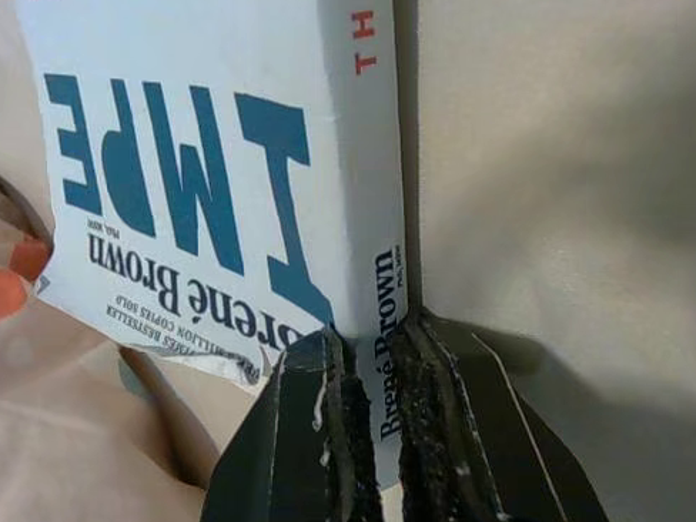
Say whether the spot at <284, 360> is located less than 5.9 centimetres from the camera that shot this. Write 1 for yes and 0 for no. 0
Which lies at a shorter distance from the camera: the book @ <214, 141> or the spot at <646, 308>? The spot at <646, 308>.
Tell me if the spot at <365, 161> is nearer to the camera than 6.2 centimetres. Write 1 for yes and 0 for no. 0
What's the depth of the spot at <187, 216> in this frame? 12.9 centimetres.
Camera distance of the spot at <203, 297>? 13.6 centimetres.
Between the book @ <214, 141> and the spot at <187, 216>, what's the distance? 2.4 centimetres.
